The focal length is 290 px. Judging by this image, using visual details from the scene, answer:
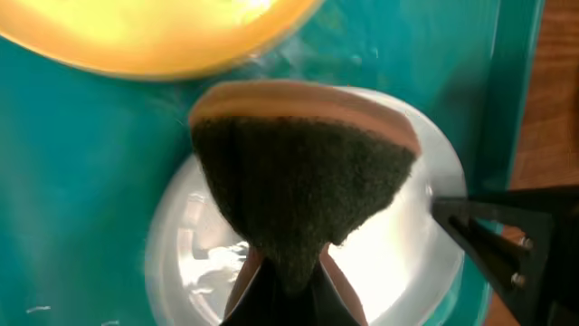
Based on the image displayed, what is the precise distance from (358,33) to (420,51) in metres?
0.039

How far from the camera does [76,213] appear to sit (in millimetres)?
144

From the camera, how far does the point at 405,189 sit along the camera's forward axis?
0.181 m

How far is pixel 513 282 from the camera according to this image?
0.143 m

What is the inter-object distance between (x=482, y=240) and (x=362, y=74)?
0.117 m

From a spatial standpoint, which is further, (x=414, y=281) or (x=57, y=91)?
(x=414, y=281)

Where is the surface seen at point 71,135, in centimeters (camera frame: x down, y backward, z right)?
(-1.3, -13.4, -10.1)

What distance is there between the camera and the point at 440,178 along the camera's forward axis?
0.177 m

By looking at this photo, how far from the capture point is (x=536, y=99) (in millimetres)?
196

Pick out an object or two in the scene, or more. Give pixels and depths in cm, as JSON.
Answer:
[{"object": "white plate", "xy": [182, 263], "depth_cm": 16.3}]

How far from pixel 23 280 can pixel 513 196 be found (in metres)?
0.251

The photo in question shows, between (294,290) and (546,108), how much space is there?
22.9cm

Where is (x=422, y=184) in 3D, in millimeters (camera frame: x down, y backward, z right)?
(13, -182, 82)

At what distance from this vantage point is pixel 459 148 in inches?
7.43

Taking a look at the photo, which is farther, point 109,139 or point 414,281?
point 414,281

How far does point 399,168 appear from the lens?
78 mm

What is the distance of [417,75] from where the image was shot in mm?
167
